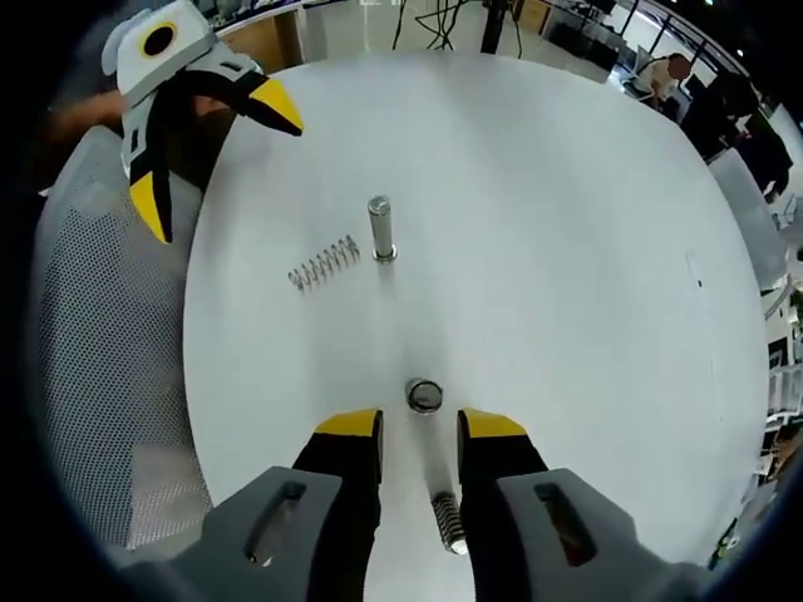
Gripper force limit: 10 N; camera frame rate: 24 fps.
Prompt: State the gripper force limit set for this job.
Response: 10 N

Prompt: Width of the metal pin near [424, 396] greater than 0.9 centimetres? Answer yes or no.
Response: Yes.

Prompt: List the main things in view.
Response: Two grippers, metal parts, springs, white table, people

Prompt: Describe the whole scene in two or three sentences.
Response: A white table holds a few small metal parts, including a loose spring and an upright cylindrical piece. Two grippers with yellow tips are in view, one at the bottom and one at the upper left, next to a grey perforated surface. People and furniture in an indoor workspace can be seen in the background.

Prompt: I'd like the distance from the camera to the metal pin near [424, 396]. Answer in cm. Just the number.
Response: 15.7

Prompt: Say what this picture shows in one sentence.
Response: A wide-angle view from a gripper with yellow-tipped jaws shows small metal parts and springs on a white table, with a second gripper at the upper left.

